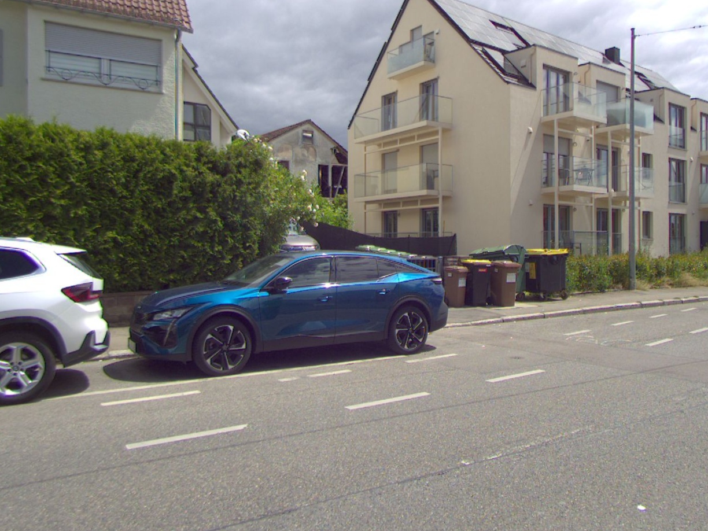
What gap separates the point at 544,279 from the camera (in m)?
15.2

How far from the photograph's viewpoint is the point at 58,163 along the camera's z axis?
9.42m

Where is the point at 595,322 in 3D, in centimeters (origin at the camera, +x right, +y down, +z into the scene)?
(480, 109, 1124)

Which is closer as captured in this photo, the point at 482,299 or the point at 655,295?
the point at 482,299

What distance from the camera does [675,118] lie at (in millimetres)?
30149

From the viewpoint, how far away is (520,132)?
22.0 m

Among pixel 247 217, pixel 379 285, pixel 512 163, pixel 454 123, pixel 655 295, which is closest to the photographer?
pixel 379 285

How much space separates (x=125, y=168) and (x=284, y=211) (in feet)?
11.0

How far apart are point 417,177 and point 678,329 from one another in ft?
54.7

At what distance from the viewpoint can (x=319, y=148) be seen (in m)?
40.4

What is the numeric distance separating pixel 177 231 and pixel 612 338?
7807 millimetres

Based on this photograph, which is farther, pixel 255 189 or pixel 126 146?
pixel 255 189

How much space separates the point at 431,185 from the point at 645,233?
1215cm

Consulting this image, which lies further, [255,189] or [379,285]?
[255,189]

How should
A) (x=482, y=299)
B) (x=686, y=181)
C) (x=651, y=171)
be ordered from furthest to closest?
(x=686, y=181) → (x=651, y=171) → (x=482, y=299)

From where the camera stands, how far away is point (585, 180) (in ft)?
81.1

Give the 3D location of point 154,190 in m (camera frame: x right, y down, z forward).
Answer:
(-3.56, -1.29, 10.23)

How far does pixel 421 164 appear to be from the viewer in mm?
23712

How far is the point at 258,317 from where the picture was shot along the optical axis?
7217 millimetres

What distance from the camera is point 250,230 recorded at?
36.5ft

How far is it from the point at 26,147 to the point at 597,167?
23.3 metres

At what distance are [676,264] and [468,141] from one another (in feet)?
29.4

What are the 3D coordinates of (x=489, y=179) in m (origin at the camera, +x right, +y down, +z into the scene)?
(5.37, -3.30, 22.24)
